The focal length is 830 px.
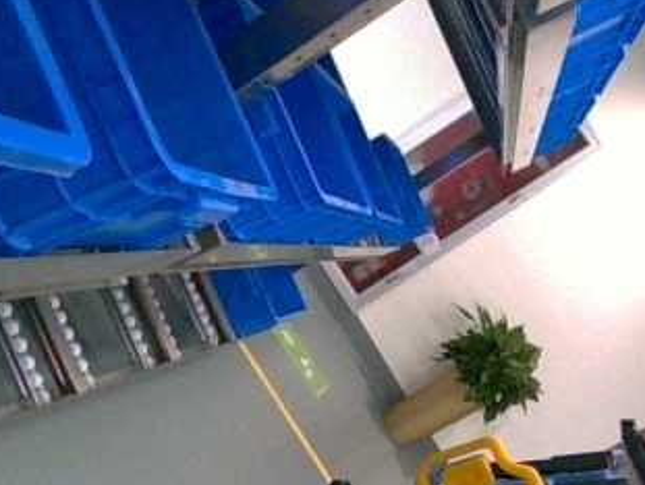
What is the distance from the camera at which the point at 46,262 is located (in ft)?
2.185

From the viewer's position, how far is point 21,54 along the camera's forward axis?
0.420 m

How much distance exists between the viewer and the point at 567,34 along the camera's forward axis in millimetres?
1047

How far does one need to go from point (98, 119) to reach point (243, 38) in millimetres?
434

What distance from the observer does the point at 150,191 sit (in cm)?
58.4

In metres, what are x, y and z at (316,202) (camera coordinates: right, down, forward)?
(-0.006, -0.051, 1.098)

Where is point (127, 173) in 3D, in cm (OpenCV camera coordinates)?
(-12.4, -4.3, 55.9)

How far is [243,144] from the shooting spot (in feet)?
2.863

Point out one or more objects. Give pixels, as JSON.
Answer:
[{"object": "potted plant", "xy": [490, 367]}]

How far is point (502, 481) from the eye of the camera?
3.78 inches

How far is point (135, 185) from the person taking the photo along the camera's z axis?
568 mm

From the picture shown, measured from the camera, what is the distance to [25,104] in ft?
1.367
